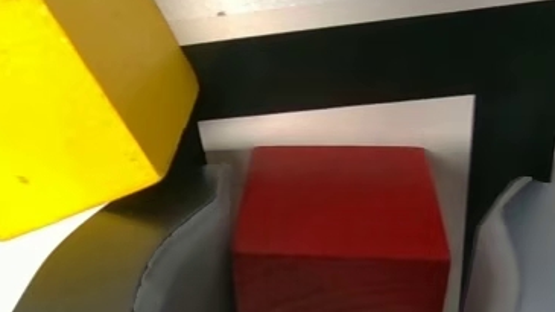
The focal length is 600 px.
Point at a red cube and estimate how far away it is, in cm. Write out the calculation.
Location: (339, 265)
Edge pixels: (233, 270), (449, 270)
Span in the image = 449 - 233 = 216 px
Actual span ~ 3.9 cm
Distance from the camera = focal length * actual span / span in the image = 600 * 3.9 / 216 = 10.8 cm
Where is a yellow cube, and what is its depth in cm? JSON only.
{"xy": [26, 81], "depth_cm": 9.6}
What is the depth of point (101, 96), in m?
0.096
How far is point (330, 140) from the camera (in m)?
0.138
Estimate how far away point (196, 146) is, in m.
0.144
